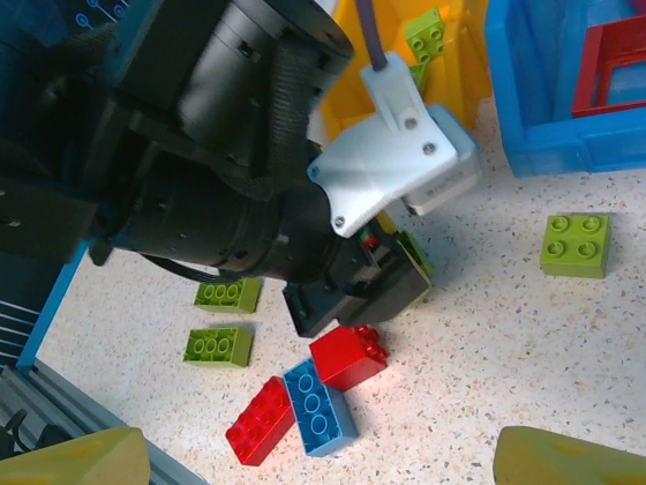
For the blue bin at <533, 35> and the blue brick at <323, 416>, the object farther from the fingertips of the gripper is the blue bin.
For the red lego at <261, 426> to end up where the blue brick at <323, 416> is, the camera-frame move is 46 mm to the right, 17 mm up and 30 mm back.
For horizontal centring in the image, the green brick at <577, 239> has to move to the left.
